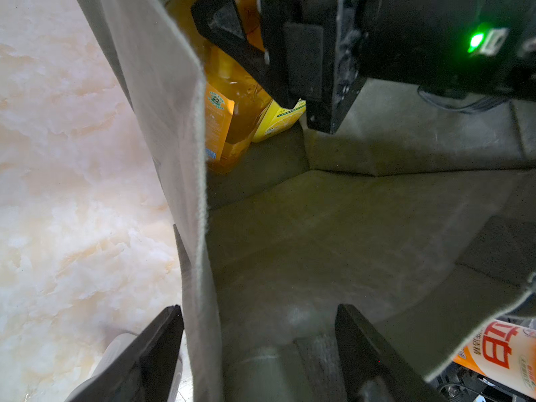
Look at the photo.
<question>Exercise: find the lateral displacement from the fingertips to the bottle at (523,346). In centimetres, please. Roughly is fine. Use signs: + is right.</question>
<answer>+24</answer>
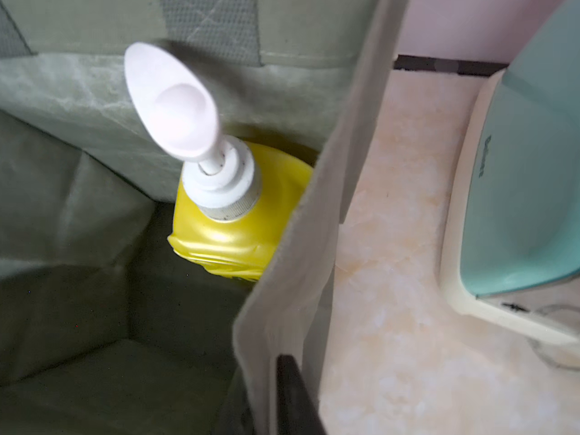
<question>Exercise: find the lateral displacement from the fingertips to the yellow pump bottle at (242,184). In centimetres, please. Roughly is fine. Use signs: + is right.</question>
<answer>-1</answer>
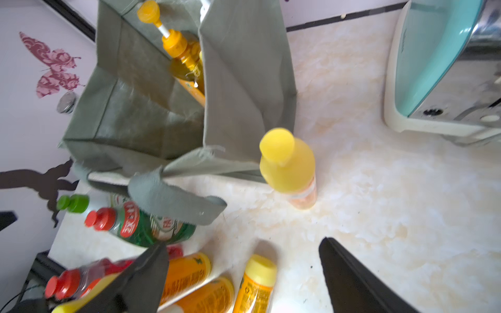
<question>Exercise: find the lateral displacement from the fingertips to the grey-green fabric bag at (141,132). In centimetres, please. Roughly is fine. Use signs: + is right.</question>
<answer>-18</answer>
